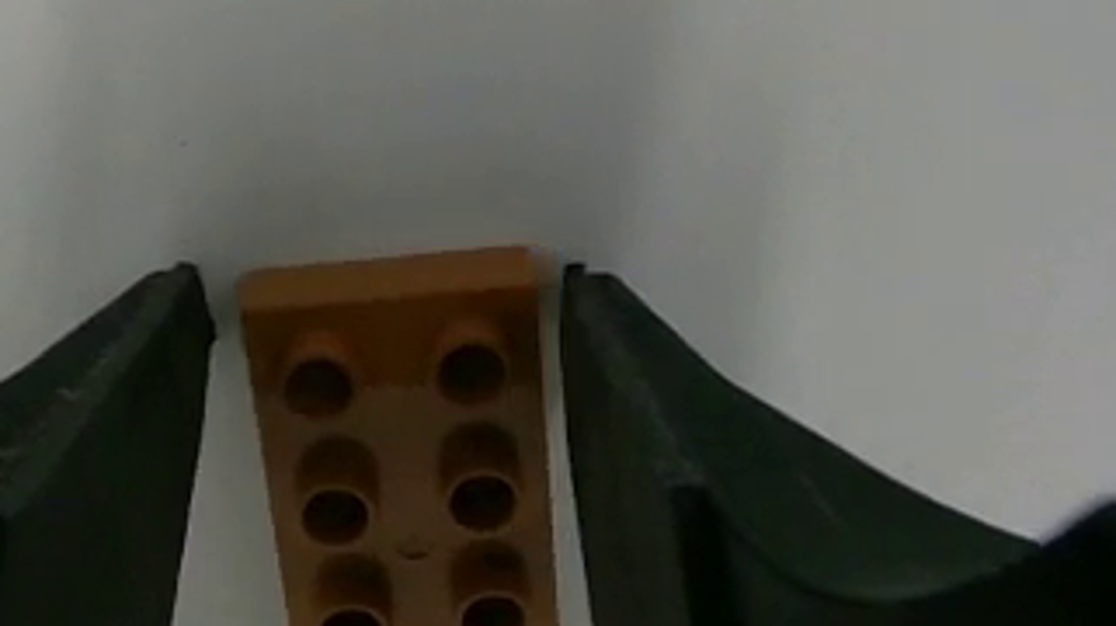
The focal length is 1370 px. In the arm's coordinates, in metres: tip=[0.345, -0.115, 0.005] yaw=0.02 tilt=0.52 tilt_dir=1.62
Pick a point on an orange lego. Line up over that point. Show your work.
Orange lego: pixel (394, 363)
Spot straight below the gripper: (379, 306)
Offset right in the image: about 0.002 m
Offset up in the image: about -0.002 m
Image right, in the arm's axes = (cos(yaw), sin(yaw)) = (cos(0.02), sin(0.02)) = (1.000, 0.020)
Image up, in the arm's axes = (-sin(yaw), cos(yaw)) = (-0.020, 1.000)
Move = offset right * image right + offset up * image up = 0.002 * (1.000, 0.020) + (-0.002) * (-0.020, 1.000) = (0.002, -0.002) m
Target = tip + move = (0.345, -0.115) + (0.002, -0.002) = (0.347, -0.117) m
Distance to move = sqrt(0.002^2 + (-0.002)^2) = 0.003 m
Lined up before the move (within 0.02 m)? 0.003 < 0.02, so yes
